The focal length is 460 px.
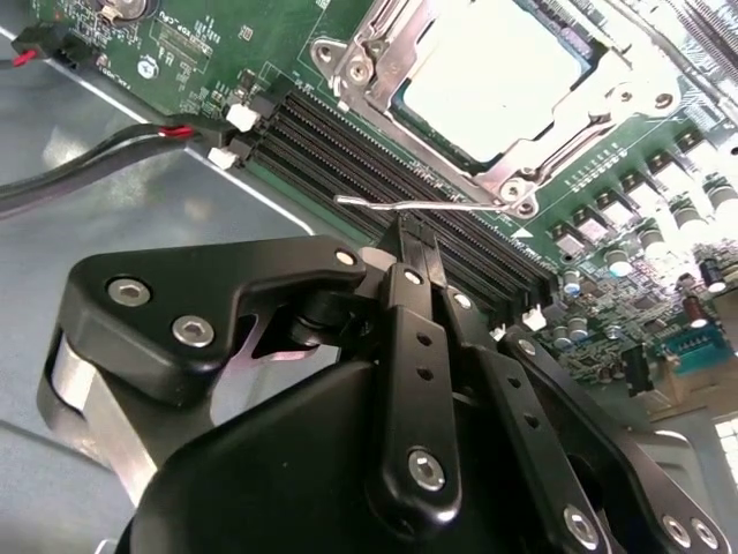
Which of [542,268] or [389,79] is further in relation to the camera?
[542,268]

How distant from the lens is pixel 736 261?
17.6 centimetres

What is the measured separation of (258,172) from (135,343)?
135mm

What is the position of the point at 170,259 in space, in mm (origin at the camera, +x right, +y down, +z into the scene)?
(-36, -3, 84)

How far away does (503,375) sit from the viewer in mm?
95

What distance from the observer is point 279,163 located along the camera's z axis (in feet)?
0.598

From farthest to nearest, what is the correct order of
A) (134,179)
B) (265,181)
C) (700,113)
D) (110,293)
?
(265,181)
(134,179)
(700,113)
(110,293)

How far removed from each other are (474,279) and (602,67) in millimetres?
101

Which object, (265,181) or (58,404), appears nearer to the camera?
(58,404)

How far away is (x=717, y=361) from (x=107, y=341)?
235 millimetres

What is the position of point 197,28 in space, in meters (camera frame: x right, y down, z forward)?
(-0.059, -0.085, 0.156)

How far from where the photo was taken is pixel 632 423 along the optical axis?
216 millimetres

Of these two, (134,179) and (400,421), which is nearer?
(400,421)

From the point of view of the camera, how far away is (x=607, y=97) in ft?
0.453

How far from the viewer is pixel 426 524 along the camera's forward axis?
0.198ft

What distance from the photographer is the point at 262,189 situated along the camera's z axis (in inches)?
7.63

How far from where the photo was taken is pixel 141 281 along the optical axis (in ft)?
0.248

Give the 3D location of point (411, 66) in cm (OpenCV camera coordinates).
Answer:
(1.3, -6.5, 14.2)

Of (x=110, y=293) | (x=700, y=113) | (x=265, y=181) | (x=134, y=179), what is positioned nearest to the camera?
(x=110, y=293)

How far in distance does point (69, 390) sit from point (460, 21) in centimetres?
13.2

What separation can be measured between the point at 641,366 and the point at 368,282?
0.165 m

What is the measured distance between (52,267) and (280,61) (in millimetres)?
98

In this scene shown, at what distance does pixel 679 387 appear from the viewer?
0.209 meters
